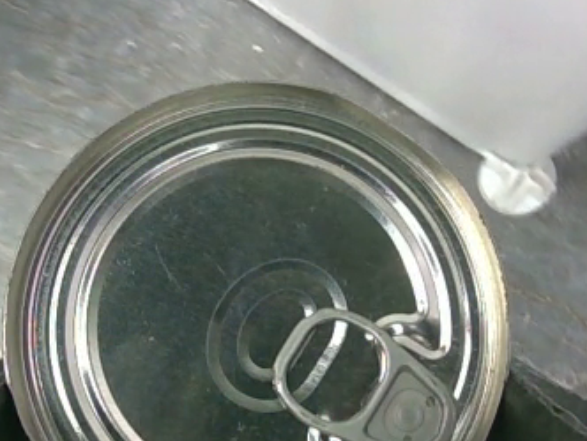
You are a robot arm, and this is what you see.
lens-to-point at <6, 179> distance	346 millimetres
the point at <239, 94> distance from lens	124 millimetres
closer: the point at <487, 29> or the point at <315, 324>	The point at <315, 324>
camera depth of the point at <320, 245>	120 millimetres
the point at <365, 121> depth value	124 millimetres
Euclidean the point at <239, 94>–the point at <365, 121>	23 millimetres
